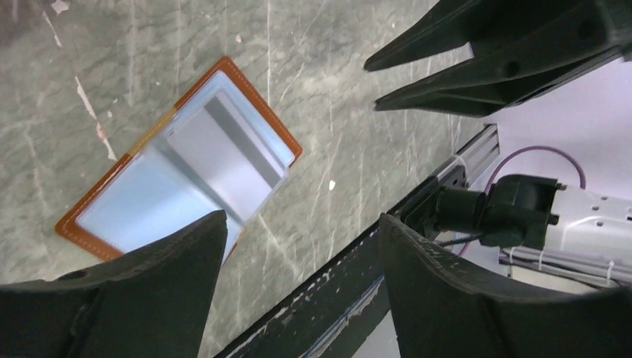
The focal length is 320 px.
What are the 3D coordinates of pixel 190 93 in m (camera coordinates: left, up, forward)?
(0.086, 0.060, 0.221)

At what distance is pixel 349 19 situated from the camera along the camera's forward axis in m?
0.34

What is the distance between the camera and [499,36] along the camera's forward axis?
0.618ft

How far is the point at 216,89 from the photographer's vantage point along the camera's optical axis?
229 mm

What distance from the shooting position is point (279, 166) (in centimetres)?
27.2

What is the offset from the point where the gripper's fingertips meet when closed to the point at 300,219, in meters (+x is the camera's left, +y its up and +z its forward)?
(0.008, -0.019, 0.157)

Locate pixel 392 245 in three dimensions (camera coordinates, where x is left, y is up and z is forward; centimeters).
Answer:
(-3.0, -2.5, 12.4)

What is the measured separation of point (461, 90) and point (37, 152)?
24.6cm

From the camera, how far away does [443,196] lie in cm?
46.2

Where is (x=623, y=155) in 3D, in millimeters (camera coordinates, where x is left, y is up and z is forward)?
(-520, 43, 537)

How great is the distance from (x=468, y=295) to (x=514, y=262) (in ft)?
2.56

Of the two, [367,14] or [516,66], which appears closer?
[516,66]

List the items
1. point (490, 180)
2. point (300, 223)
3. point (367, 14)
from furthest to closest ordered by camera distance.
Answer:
point (490, 180)
point (367, 14)
point (300, 223)

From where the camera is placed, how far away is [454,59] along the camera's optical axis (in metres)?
0.50

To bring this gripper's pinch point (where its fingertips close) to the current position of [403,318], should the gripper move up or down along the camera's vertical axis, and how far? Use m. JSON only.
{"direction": "down", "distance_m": 0.029}

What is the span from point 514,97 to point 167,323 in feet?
0.69

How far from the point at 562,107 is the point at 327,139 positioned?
1.650ft

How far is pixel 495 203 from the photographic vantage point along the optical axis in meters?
0.40

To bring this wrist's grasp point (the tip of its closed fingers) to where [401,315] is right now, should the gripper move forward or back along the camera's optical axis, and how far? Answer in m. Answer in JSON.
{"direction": "back", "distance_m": 0.038}

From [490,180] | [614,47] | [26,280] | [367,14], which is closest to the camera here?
[614,47]

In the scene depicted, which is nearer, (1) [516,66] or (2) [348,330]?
(1) [516,66]

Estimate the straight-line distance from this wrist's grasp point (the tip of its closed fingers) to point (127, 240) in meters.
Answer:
0.12

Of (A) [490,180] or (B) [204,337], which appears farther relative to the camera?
(A) [490,180]

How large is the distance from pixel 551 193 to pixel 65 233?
0.46 meters

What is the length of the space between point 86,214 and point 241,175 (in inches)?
4.00

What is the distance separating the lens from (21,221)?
0.17m

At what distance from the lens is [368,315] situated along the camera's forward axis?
1.252 feet
